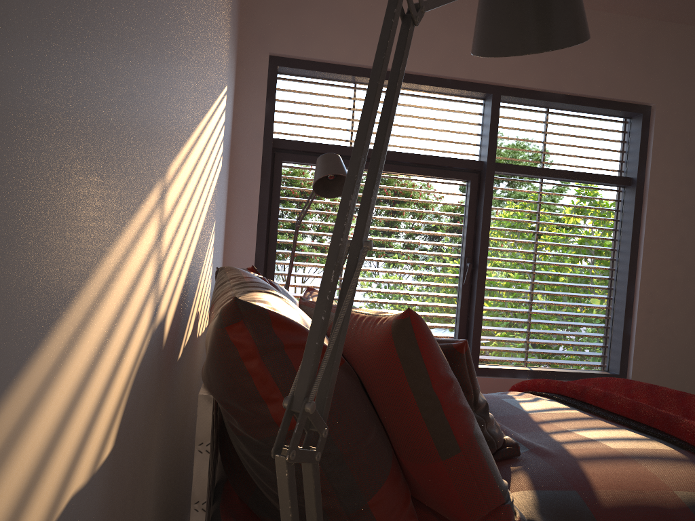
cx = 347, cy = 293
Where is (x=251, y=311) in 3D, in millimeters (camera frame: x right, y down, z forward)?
(-170, 31, 1061)

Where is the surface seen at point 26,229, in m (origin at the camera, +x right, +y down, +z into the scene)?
(-0.23, -0.05, 0.44)

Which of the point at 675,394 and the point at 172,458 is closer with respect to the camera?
the point at 172,458

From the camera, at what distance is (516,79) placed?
12.9ft

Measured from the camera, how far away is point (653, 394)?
8.47 ft

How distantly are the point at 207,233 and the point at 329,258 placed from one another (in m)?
1.82

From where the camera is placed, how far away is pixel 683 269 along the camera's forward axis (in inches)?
165

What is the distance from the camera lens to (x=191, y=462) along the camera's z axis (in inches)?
88.0

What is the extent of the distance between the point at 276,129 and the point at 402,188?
913mm

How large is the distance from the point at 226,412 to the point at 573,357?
3604mm

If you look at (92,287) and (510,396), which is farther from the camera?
(510,396)

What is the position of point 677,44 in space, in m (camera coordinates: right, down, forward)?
(2.26, -1.71, 4.12)

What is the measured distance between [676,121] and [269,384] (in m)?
4.10

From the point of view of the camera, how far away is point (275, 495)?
1.25 m

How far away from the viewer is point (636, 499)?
5.05 feet

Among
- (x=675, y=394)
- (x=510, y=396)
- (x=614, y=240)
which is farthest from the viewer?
(x=614, y=240)

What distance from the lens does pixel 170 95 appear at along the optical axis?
3.57ft

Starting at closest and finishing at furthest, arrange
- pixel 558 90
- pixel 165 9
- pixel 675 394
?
pixel 165 9 < pixel 675 394 < pixel 558 90

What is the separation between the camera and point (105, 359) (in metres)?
0.72

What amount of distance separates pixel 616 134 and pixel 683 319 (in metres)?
1.39

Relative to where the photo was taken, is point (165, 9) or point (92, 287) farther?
point (165, 9)

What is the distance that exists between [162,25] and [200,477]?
833 millimetres

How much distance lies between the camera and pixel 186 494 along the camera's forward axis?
208 centimetres
